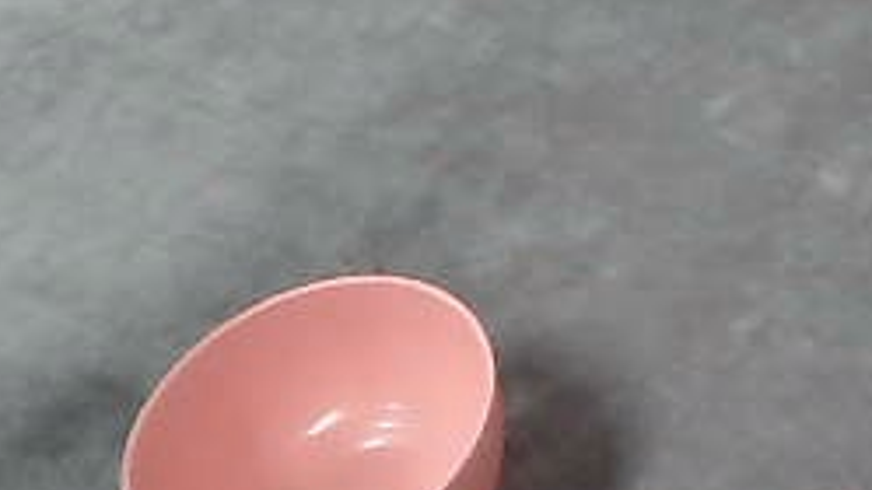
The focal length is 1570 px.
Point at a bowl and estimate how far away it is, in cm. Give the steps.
Position in the image: (316, 449)
Opposite edges: (124, 449), (502, 449)
Size in pixels = 502 - 124 = 378 px
Real size ≈ 12.0 cm
Distance = focal length × real size / size in pixels = 1570 × 12.0 / 378 = 49.8 cm
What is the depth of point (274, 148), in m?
0.665
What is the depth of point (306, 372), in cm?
52.7
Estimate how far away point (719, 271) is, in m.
0.543
